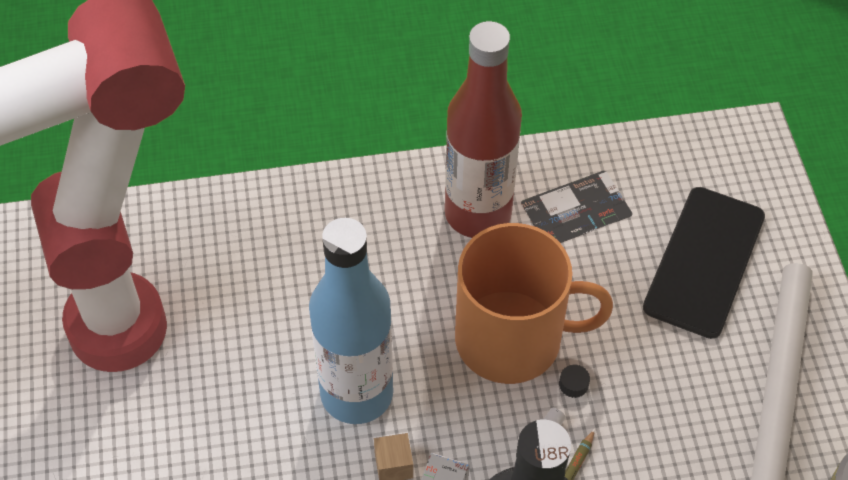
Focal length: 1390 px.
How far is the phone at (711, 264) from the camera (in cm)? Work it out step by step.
Physical size ≈ 6.8 cm
Endpoints: (667, 247), (742, 276)
Size in the image = √((742 - 667)² + (276 - 247)²) = 80 px
Distance = focal length × physical size / size in the image = 1390 × 6.8 / 80 = 118.2 cm
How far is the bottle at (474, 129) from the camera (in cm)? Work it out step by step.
Physical size ≈ 5.7 cm
Endpoints: (447, 128), (519, 131)
Size in the image = √((519 - 447)² + (131 - 128)²) = 72 px
Distance = focal length × physical size / size in the image = 1390 × 5.7 / 72 = 110.0 cm
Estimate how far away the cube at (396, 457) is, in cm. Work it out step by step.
Physical size ≈ 2.7 cm
Endpoints: (376, 460), (411, 455)
Size in the image = √((411 - 376)² + (460 - 455)²) = 35 px
Distance = focal length × physical size / size in the image = 1390 × 2.7 / 35 = 107.2 cm
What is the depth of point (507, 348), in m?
1.094
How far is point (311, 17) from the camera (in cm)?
239.4
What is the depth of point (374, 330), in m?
1.010
